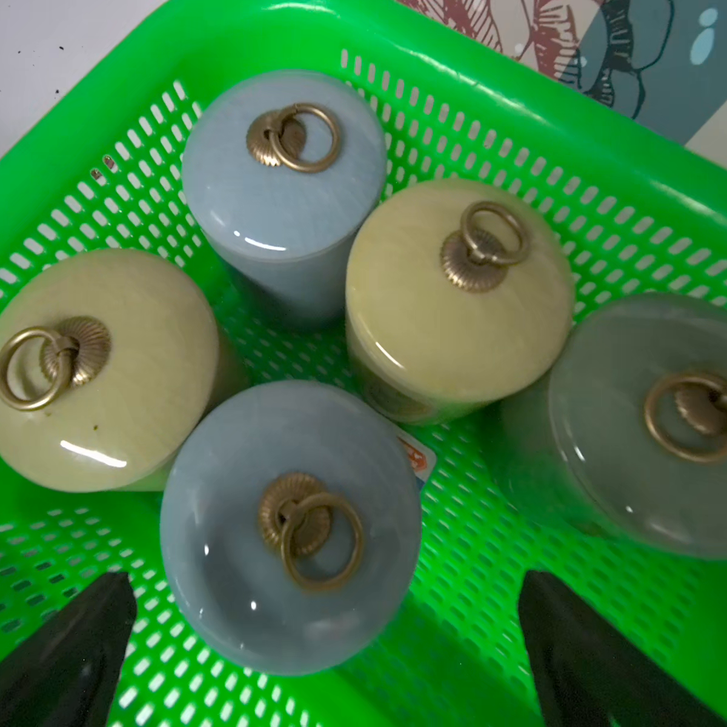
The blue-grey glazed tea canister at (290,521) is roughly 8 cm across.
